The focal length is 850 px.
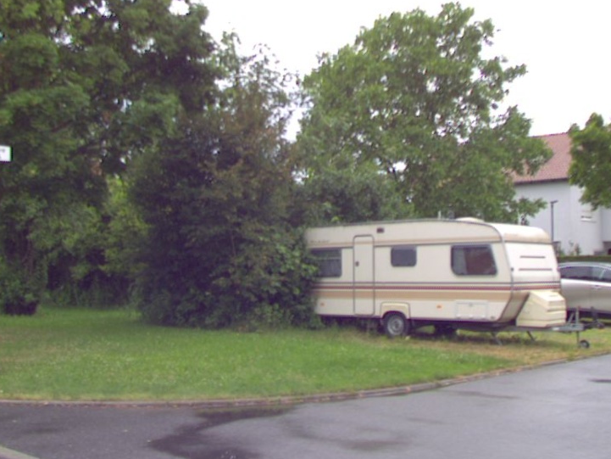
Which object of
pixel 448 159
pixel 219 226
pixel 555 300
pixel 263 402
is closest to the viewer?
pixel 263 402

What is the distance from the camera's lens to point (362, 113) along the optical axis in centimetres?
3083

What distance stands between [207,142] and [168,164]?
3.22ft

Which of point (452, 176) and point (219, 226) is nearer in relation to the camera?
point (219, 226)

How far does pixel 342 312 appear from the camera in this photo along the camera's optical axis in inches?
729

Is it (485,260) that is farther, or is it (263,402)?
(485,260)

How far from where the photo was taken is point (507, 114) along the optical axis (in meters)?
31.4

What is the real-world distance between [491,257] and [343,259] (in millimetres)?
3505

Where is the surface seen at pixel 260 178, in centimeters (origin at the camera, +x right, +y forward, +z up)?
(-97, 1809, 104)

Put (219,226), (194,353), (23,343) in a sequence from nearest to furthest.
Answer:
(194,353)
(23,343)
(219,226)

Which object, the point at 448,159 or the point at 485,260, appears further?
the point at 448,159

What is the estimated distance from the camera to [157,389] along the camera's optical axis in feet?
33.3

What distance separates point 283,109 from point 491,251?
5.68 meters

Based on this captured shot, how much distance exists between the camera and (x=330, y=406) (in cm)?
1042

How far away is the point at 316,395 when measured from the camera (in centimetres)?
1018

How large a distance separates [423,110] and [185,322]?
46.0ft

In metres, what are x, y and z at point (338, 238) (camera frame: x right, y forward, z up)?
(0.71, 18.65, -0.21)

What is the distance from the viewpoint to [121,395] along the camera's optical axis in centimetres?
989

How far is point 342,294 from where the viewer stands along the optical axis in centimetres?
1855

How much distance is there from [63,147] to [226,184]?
6973 millimetres

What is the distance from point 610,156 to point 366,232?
23.1m

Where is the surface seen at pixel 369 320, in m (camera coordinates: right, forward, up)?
(1.35, 18.42, -1.93)

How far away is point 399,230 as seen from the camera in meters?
17.6
